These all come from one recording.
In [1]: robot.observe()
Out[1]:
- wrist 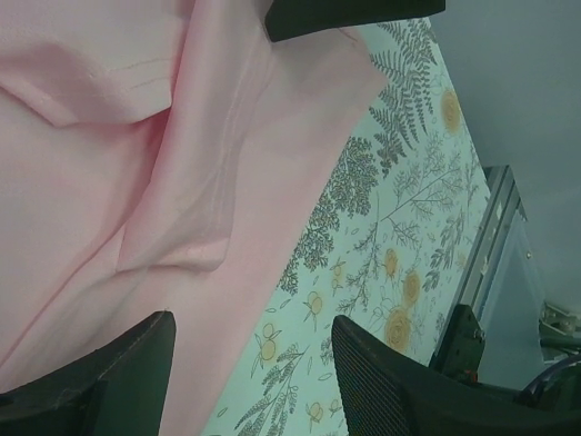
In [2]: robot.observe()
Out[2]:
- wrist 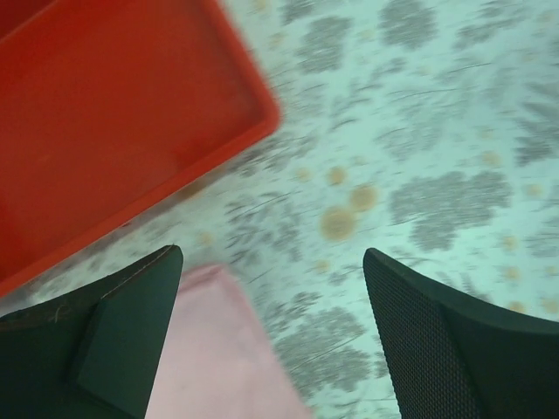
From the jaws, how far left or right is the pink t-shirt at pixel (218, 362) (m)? left 0.059
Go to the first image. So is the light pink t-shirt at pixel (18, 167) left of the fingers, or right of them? left
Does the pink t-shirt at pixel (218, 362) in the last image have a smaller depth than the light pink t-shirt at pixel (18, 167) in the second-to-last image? No.
